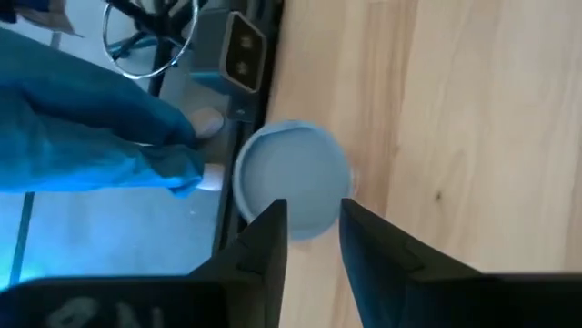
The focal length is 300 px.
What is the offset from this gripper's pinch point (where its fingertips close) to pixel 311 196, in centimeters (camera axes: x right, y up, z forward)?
(0.1, 0.1, 4.6)

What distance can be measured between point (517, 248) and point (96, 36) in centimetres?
169.4

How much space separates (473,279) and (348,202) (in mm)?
55

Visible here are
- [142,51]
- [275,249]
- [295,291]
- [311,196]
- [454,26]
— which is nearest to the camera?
[275,249]

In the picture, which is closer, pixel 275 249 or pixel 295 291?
pixel 275 249

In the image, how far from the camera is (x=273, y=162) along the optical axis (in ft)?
0.54

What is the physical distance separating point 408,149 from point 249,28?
133 millimetres

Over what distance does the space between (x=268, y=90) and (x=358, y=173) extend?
0.09 m

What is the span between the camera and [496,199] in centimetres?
17.0

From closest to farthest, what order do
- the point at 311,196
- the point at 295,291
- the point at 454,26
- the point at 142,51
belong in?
the point at 311,196 → the point at 454,26 → the point at 295,291 → the point at 142,51

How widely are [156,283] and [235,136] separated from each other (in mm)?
197

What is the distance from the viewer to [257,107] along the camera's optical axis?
22.3 centimetres

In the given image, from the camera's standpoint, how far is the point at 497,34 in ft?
0.57

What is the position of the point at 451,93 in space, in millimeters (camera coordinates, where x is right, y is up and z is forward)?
(100, 42, 181)

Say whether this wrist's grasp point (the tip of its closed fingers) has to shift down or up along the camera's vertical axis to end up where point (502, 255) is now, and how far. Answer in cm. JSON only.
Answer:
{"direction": "down", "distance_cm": 3.5}

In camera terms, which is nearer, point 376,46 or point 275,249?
point 275,249

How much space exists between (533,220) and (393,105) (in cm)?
10.3

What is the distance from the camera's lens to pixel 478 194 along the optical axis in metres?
0.17

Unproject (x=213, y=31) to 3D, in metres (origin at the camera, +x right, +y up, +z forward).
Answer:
(-0.047, 0.080, 0.180)

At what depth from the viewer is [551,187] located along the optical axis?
161mm

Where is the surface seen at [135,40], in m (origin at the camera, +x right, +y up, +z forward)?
(-0.627, 0.493, 1.188)

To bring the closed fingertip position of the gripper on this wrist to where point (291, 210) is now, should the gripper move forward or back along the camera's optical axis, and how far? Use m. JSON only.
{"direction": "forward", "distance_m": 0.049}

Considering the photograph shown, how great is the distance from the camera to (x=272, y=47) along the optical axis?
0.23 m

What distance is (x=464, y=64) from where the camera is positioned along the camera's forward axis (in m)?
0.18

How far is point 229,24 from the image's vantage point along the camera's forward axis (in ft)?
0.60

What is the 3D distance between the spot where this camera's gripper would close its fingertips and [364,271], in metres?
0.03
